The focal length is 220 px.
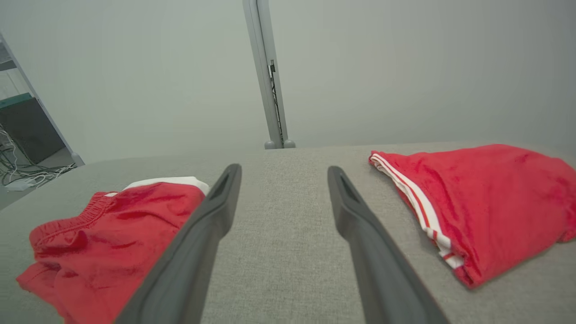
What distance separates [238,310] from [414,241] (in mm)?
174

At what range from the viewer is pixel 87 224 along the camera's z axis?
0.793ft

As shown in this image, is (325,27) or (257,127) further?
(257,127)

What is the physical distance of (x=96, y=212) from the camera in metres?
0.257

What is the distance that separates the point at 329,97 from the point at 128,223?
594 mm

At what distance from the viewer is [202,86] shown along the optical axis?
2.407 feet

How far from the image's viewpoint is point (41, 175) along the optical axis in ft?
5.111

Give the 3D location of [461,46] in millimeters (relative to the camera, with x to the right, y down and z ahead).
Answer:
(440, -287, 541)

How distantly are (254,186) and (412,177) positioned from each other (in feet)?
0.700

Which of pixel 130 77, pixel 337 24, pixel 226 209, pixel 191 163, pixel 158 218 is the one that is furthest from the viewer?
pixel 130 77

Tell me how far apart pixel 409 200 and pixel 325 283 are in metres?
0.131

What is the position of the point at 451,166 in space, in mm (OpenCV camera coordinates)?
(208, 8, 277)

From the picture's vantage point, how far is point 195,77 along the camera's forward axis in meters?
0.721

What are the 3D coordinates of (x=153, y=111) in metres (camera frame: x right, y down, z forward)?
(-0.497, -0.182, 0.823)

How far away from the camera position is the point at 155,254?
0.208 meters

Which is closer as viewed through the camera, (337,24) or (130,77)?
(337,24)

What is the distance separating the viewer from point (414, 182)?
264 mm

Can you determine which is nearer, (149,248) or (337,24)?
(149,248)

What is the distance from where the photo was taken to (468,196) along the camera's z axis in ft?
0.751

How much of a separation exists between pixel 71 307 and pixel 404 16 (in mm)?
759

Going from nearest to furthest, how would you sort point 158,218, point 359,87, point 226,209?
point 226,209 < point 158,218 < point 359,87

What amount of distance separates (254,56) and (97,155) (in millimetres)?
926

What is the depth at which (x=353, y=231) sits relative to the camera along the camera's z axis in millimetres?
76
